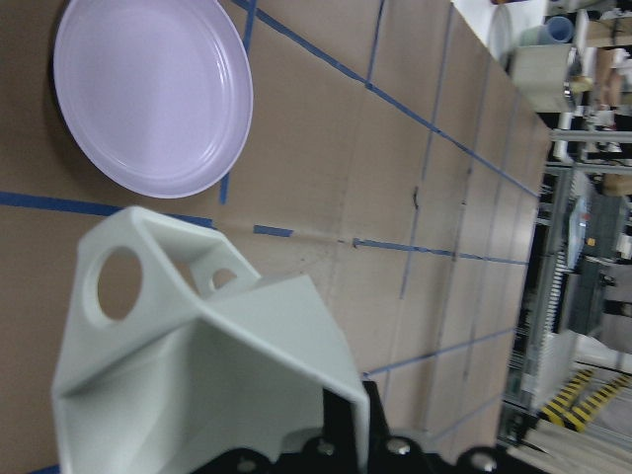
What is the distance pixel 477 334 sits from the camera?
4.272ft

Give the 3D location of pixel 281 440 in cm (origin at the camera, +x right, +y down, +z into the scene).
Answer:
(-1.3, 7.1, 15.8)

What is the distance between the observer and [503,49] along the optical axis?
1130mm

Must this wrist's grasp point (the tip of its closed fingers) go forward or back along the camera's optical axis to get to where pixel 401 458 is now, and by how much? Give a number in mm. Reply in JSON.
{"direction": "back", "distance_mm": 53}

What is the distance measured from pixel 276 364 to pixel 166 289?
0.225 feet

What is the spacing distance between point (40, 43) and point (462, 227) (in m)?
0.93

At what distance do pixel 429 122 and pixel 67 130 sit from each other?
64.8 cm

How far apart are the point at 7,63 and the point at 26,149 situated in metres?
0.06

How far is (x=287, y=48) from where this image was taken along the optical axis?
1.770 ft

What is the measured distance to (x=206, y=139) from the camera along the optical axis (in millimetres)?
464

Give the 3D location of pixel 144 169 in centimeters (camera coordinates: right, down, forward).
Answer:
(-16.0, -6.1, 41.6)

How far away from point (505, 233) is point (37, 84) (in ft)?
4.18

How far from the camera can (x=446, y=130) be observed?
0.92 m

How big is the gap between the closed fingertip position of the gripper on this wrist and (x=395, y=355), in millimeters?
782

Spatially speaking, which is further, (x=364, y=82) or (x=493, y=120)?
(x=493, y=120)

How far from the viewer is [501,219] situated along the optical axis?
4.267 ft

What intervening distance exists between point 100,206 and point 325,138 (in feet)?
1.05

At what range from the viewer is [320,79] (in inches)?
23.47

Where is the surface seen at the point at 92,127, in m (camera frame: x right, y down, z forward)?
(-0.186, -0.089, 0.373)

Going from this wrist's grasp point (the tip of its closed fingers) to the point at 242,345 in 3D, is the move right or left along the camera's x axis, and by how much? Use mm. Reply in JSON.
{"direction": "left", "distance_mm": 39}

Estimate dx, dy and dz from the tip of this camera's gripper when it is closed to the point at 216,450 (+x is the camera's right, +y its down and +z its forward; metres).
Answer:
(-0.048, 0.017, 0.001)

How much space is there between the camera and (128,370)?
0.453 feet

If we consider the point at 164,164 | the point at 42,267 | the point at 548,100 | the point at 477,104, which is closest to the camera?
the point at 42,267

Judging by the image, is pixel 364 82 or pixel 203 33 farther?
pixel 364 82

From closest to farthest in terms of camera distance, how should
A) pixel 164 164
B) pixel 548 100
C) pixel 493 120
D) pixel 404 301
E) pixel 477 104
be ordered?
pixel 164 164 → pixel 404 301 → pixel 477 104 → pixel 493 120 → pixel 548 100

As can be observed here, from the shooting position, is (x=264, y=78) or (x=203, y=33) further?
(x=264, y=78)

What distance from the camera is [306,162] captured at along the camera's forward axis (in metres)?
0.60
